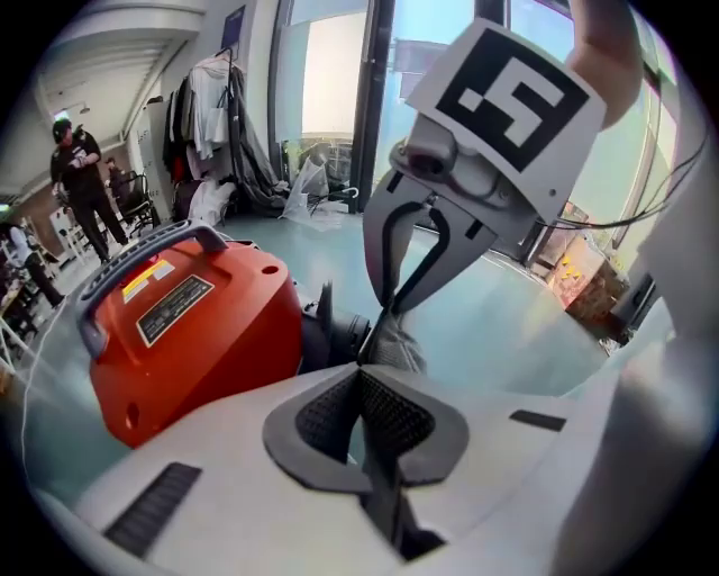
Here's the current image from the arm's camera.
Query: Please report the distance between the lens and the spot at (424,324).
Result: 27.0 inches.
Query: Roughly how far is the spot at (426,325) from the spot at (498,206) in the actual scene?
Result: That's roughly 26.5 inches.
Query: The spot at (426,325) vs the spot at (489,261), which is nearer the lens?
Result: The spot at (426,325) sits closer.
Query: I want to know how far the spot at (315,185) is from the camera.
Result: Around 50.6 inches.
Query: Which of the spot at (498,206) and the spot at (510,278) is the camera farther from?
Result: The spot at (510,278) is further.
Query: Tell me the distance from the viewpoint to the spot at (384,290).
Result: Around 5.3 inches.
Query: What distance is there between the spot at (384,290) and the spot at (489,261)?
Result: approx 58.0 inches
